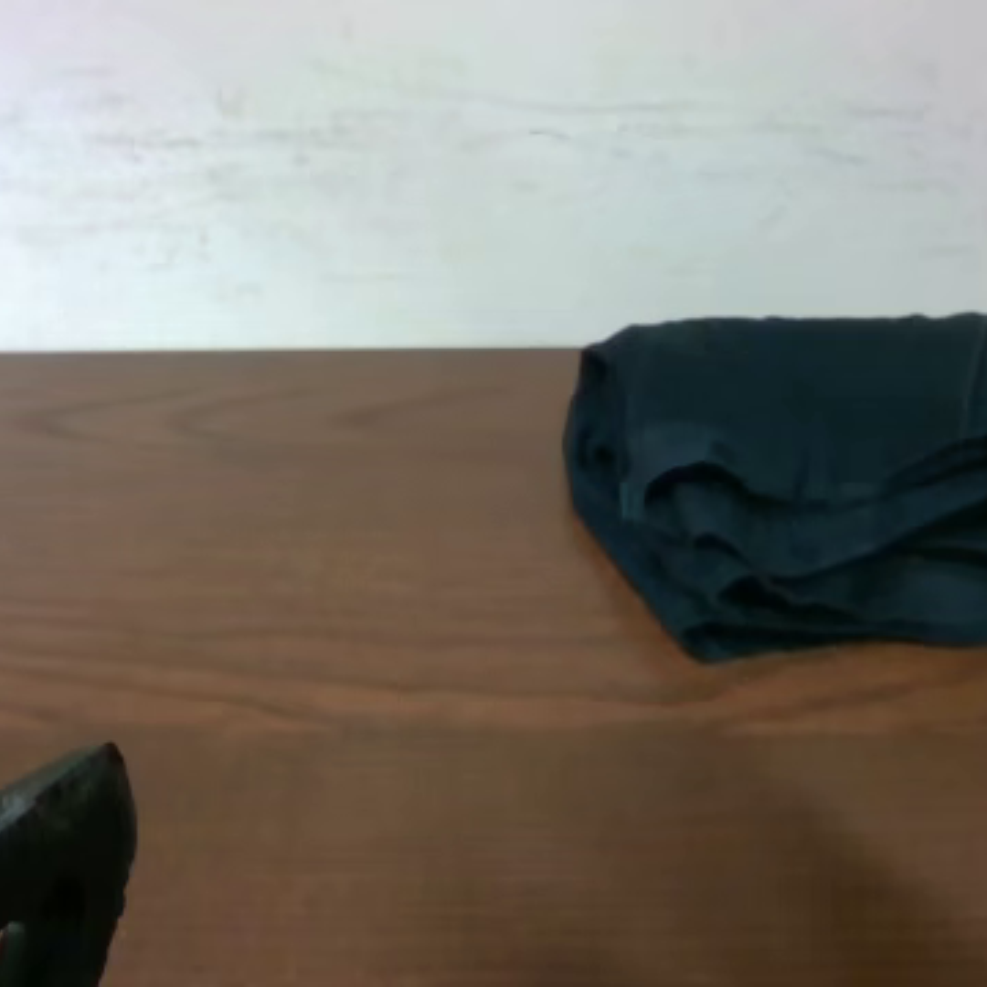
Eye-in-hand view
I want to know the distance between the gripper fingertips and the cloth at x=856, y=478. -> Approx. 0.333 m
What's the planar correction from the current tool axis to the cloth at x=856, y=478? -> Right 0.129 m; down 0.089 m
